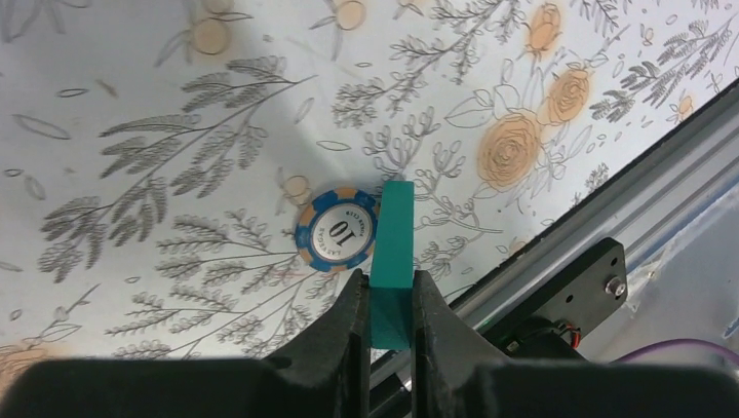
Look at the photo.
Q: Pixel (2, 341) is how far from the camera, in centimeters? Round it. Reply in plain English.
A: Relative to the camera, pixel (2, 341) sits at a depth of 16 cm.
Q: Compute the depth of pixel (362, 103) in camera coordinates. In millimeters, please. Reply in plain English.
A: The estimated depth of pixel (362, 103) from the camera is 174 mm.
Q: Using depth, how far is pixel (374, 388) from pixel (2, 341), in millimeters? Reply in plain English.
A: Going straight from pixel (374, 388) to pixel (2, 341) covers 175 mm.
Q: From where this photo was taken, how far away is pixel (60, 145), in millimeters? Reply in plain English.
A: The distance from the camera to pixel (60, 145) is 139 mm.
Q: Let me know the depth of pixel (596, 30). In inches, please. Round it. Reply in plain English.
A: The camera sees pixel (596, 30) at a depth of 8 in.
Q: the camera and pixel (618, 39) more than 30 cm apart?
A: No.
